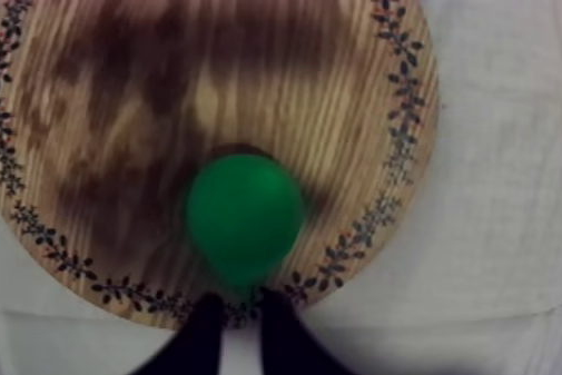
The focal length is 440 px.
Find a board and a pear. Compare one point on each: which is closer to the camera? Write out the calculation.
Board: pixel (129, 99), depth: about 25.3 cm
Pear: pixel (245, 217), depth: about 22.5 cm
Compare the depths: 22.5 < 25.3
Closer to the camera: pear
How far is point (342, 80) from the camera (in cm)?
25.0
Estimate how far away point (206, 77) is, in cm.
25.1
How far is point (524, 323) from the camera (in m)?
0.298
